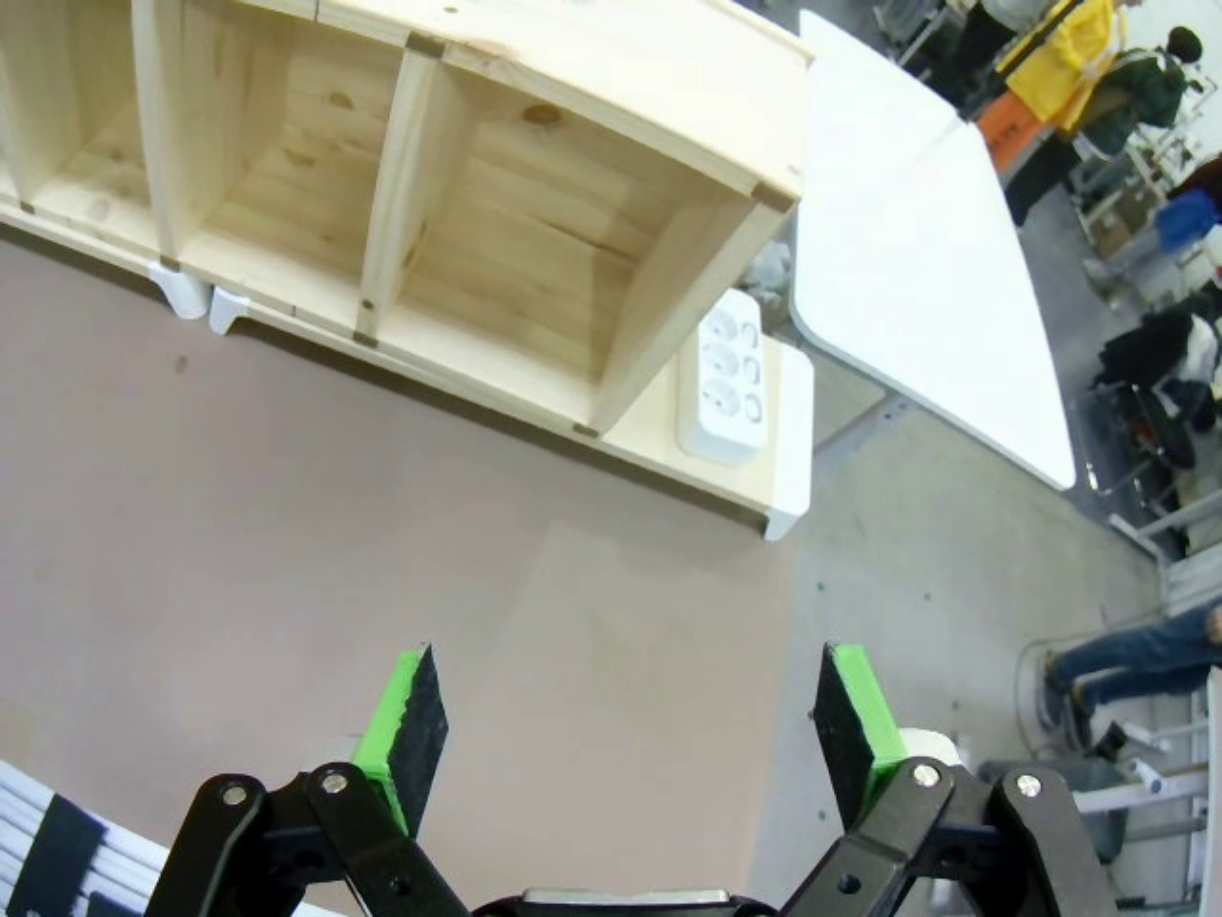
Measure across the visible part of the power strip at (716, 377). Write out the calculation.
Real span ~ 7.7 cm
Opposite edges: (680, 377), (762, 377)
Span in the image = 762 - 680 = 82 px
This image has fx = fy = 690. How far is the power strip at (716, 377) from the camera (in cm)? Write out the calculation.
Distance = focal length * real span / span in the image = 690 * 7.7 / 82 = 64.8 cm
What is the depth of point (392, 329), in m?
0.511
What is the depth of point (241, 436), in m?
0.498
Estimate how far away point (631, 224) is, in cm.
58.5
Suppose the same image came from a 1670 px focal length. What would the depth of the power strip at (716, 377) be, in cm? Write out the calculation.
Distance = focal length * real span / span in the image = 1670 * 7.7 / 82 = 156.8 cm
